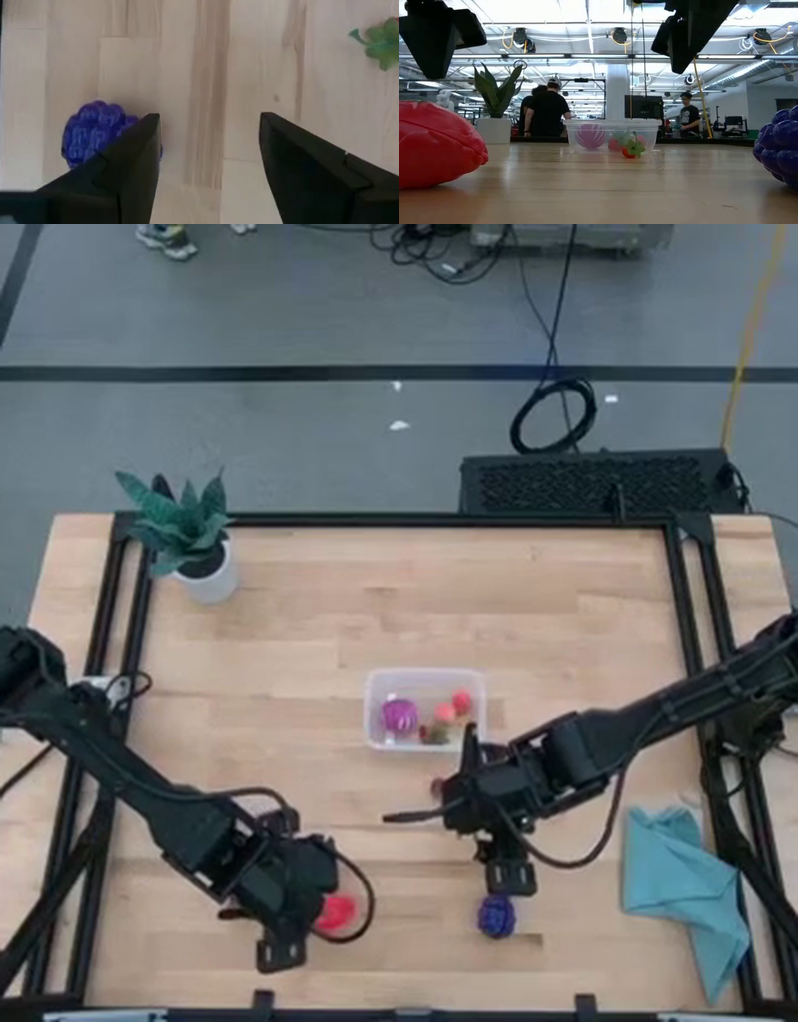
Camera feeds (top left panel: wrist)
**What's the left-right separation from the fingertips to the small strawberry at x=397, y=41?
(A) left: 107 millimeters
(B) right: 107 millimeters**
(B) right: 107 millimeters

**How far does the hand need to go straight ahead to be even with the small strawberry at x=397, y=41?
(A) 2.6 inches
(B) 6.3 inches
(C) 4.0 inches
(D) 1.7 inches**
(A) 2.6 inches

